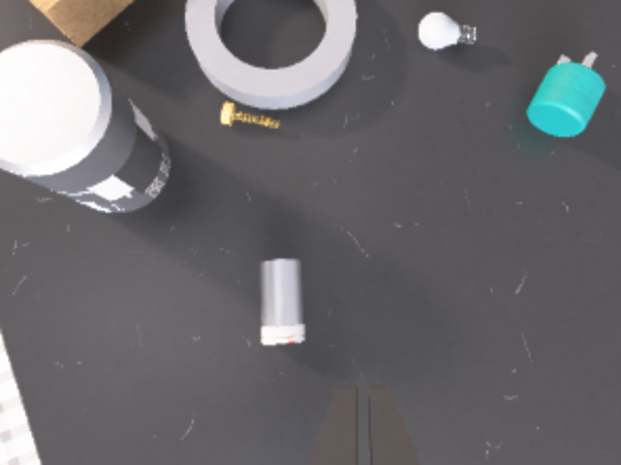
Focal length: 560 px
[request] I want to know how far the charger @ column 567, row 97 is from the camera. Give it in inches.
[reply] Around 13.5in
[request] The can @ column 66, row 127 — depth in inches?
[reply] Around 10.1in
[request] Report the depth value at the bulb @ column 443, row 32. Give it in inches.
[reply] Around 14.5in
